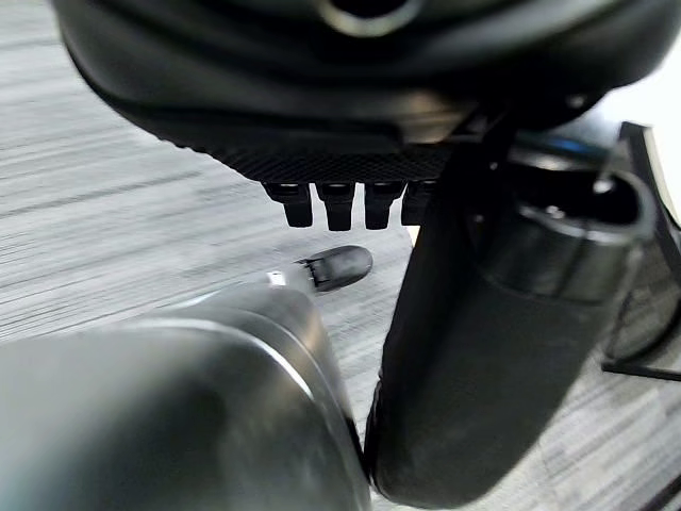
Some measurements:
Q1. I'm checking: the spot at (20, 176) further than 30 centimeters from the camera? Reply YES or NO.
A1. YES.

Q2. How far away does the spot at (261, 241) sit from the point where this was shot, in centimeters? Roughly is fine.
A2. Approximately 60 centimeters.

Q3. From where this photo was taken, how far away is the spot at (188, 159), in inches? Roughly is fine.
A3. Approximately 23 inches.

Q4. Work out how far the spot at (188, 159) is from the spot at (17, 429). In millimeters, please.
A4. Approximately 596 millimeters.

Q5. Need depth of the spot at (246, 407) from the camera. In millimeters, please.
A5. Approximately 94 millimeters.

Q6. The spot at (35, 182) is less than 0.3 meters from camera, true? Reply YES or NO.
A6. NO.

